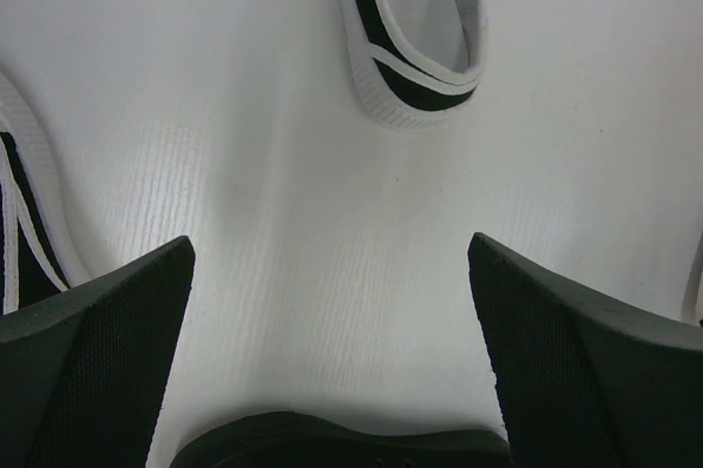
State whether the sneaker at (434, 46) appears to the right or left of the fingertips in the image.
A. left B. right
B. right

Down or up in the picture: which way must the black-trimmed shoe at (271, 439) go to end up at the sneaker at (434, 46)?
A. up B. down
A. up

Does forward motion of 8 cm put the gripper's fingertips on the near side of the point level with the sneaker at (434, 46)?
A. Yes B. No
A. Yes

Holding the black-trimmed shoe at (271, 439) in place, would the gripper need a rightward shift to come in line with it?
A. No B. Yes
A. No

